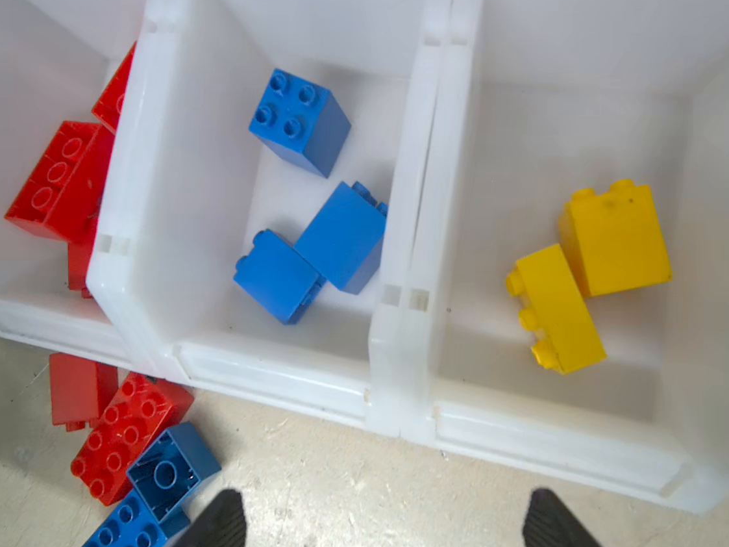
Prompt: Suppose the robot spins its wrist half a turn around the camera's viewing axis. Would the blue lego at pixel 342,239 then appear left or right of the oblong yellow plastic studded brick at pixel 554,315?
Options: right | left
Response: right

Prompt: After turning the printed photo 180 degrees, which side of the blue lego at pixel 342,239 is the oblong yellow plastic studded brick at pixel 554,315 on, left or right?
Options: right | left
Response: left

